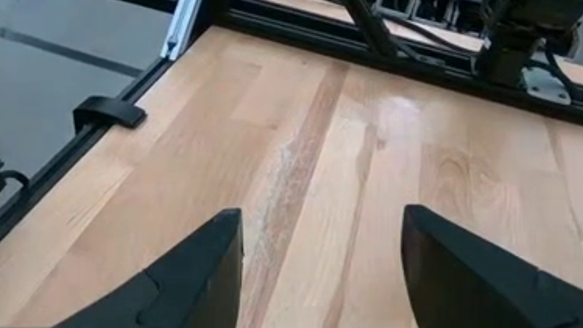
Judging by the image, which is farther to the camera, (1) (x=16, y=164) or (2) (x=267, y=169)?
(1) (x=16, y=164)

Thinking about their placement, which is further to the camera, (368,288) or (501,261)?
(368,288)

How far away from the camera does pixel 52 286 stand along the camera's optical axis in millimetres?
309

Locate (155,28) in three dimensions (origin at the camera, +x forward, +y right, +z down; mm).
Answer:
(2505, -698, -690)

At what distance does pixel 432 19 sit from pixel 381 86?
5.684 ft

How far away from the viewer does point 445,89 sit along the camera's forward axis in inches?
23.79

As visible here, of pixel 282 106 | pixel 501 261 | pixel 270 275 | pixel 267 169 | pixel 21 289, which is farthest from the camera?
pixel 282 106

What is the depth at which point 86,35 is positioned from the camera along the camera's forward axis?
2351 mm

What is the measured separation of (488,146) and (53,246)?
0.418 meters

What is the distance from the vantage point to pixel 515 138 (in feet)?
1.791

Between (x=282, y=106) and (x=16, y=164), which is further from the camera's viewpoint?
(x=16, y=164)

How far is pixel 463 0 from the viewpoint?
2053mm

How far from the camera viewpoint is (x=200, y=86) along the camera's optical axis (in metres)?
0.515

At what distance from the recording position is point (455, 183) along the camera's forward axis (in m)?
0.468

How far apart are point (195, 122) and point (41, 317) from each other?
225mm

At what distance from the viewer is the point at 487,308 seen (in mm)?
73

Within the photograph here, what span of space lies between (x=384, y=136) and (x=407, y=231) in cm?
40.9

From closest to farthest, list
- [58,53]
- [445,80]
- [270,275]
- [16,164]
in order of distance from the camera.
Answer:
1. [270,275]
2. [445,80]
3. [16,164]
4. [58,53]

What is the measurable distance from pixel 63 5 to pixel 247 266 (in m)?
2.661

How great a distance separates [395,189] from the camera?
0.446m

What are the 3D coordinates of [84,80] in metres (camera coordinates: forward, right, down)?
(2.059, -0.872, -0.352)

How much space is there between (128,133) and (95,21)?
2.321 meters

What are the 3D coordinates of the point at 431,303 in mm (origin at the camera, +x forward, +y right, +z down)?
(91, 25, 25)
